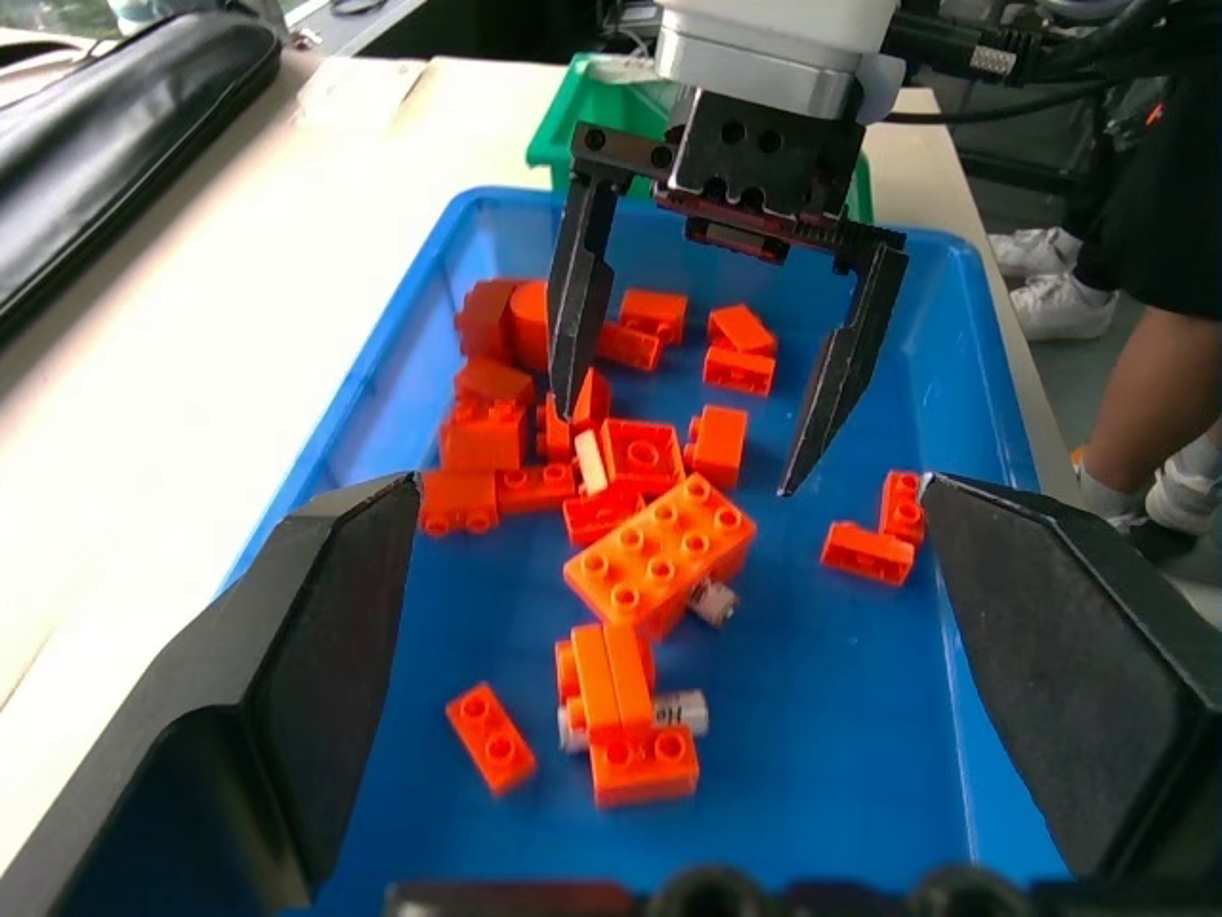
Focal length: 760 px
To reach the shallow blue plastic bin at (854,763) from the image centre, should the gripper move away from or towards the image's right edge? Format: JSON
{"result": "towards"}
Compared with the right side of the image, does the left side show more or less of the shallow blue plastic bin at (854,763)? Format: JSON
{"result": "less"}
